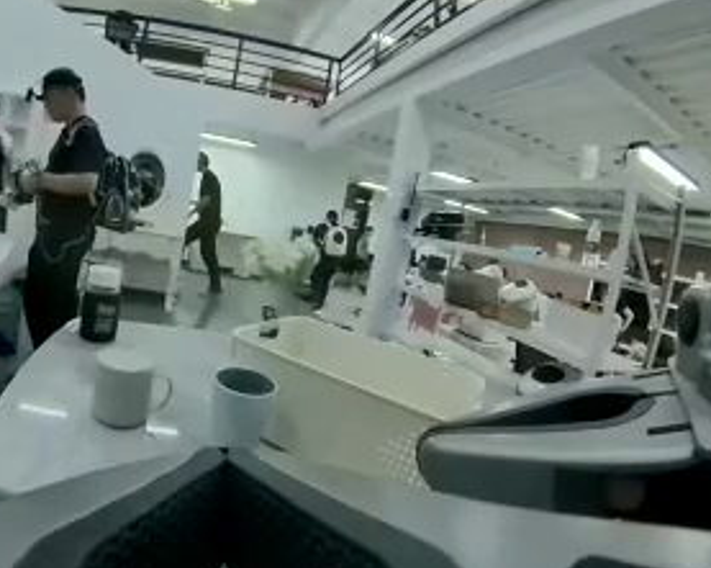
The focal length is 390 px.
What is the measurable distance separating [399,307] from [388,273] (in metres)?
0.407

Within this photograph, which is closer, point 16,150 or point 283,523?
point 283,523

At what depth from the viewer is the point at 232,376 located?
1.593 ft

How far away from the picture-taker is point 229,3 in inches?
184.92

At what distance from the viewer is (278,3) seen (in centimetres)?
492.2

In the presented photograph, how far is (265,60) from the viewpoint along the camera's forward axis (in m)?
5.004

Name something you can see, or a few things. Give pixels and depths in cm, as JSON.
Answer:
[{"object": "cup", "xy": [242, 407], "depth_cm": 43.3}, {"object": "mug", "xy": [132, 386], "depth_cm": 45.2}, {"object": "basket", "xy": [386, 381], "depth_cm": 73.2}]

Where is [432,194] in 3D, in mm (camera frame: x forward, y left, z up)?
(3328, -657, 736)

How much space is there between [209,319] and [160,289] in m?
0.611

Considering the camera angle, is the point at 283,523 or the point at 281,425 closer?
the point at 283,523

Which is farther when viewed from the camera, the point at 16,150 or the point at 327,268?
the point at 327,268

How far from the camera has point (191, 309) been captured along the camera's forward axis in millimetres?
3675

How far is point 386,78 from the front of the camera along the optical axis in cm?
373.7

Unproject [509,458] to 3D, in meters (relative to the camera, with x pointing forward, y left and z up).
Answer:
(0.130, -0.053, -0.057)

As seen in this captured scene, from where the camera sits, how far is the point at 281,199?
590.1 centimetres

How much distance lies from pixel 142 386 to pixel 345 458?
0.292 metres

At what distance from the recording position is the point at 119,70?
3.048m

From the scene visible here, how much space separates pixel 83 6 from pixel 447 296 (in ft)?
19.559
